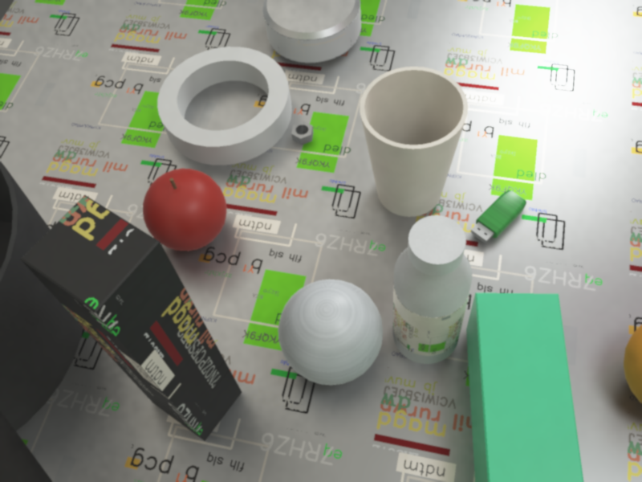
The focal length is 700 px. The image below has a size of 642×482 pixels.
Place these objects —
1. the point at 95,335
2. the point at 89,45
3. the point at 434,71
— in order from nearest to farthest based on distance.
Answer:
the point at 95,335 < the point at 434,71 < the point at 89,45

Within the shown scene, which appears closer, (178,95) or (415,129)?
(415,129)

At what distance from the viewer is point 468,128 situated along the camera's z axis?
561 mm

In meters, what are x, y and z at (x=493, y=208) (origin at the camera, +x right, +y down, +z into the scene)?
(0.127, -0.024, 0.510)

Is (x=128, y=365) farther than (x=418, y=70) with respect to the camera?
No

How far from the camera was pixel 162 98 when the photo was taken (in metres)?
0.573

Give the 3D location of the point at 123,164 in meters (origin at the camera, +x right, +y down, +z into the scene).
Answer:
(-0.162, -0.063, 0.571)

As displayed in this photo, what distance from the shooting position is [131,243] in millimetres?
295

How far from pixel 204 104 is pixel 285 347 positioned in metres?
0.261

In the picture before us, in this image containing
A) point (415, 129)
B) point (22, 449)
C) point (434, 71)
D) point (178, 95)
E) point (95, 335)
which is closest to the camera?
point (22, 449)

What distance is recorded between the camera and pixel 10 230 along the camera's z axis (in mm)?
542

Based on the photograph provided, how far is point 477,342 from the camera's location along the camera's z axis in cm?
41.2

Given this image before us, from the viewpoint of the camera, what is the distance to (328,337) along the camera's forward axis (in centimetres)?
41.1

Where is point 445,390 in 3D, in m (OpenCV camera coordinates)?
(0.081, 0.097, 0.453)

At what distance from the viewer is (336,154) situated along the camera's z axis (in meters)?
0.559

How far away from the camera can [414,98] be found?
49.0 centimetres

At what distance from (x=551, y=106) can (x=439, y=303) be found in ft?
0.854

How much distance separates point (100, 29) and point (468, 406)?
0.478 metres

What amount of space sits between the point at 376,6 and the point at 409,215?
0.231 metres

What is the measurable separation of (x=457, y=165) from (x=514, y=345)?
183 mm

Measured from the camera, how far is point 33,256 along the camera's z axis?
0.968 feet

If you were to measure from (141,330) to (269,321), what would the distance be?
0.586 feet
